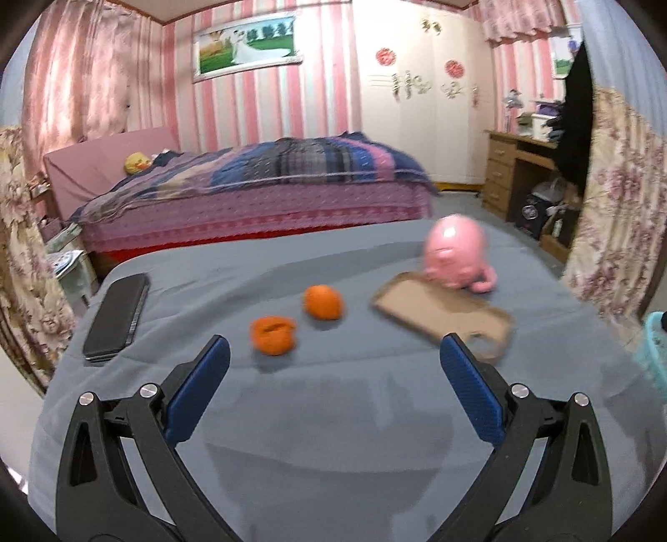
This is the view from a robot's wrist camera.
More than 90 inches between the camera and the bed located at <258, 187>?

No

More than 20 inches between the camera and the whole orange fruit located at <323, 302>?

No

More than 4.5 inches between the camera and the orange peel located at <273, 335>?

Yes

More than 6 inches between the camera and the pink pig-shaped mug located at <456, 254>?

Yes

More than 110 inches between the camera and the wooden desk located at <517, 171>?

No

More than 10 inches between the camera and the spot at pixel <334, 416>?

No

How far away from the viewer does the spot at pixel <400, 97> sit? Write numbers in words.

Eighty-one inches

